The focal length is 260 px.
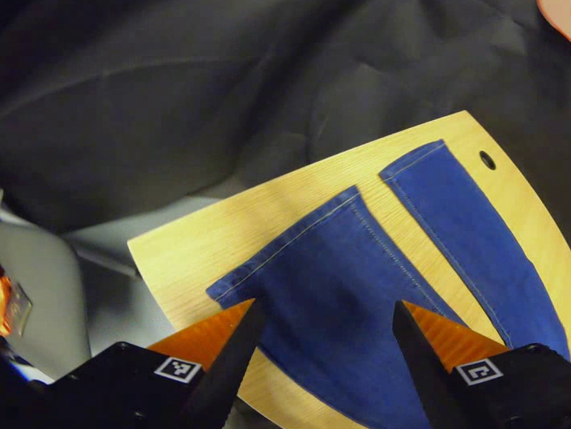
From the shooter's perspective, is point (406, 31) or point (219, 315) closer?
point (219, 315)

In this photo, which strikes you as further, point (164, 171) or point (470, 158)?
point (164, 171)

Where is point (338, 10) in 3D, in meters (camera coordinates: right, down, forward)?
(0.096, -0.525, 0.409)

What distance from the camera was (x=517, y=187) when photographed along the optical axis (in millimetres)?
453

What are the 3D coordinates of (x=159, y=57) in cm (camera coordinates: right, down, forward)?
(-24.6, -31.0, 34.9)

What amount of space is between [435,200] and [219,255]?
292 mm

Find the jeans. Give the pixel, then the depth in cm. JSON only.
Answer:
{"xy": [330, 306], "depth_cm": 21.1}

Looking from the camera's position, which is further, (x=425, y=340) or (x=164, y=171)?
(x=164, y=171)

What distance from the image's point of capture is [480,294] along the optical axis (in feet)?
0.835

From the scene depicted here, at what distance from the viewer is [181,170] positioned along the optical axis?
0.811 meters

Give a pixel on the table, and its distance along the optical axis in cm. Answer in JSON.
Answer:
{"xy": [192, 245], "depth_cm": 21.6}

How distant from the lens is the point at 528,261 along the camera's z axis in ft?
1.054

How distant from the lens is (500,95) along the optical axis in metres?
0.427

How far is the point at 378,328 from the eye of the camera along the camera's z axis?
0.683 ft

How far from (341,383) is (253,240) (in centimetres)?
16.6

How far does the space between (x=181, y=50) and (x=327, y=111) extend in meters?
0.500

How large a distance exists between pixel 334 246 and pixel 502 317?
28.5 cm

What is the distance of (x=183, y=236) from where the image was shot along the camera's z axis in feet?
0.713

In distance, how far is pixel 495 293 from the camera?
0.262 meters
